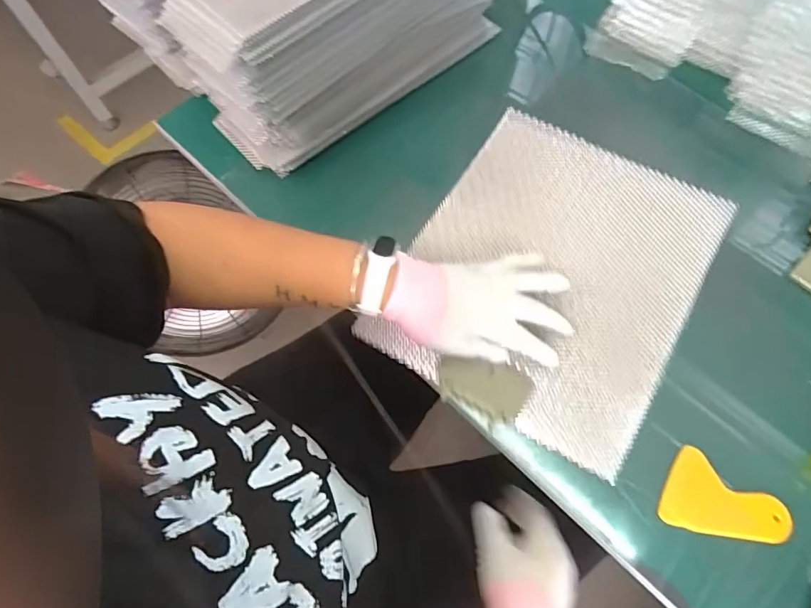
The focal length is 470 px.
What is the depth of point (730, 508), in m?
0.40
